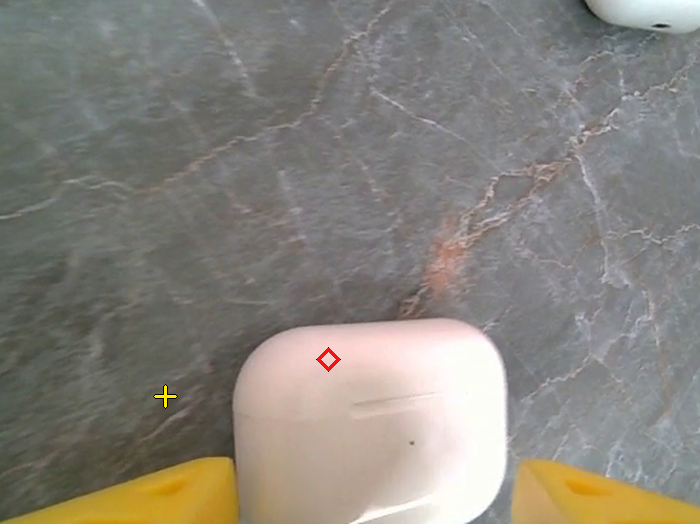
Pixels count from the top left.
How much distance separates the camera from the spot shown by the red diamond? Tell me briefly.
Around 3.9 in.
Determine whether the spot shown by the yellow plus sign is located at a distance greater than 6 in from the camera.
no
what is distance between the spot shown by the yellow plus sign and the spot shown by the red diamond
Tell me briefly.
approx 1.2 in
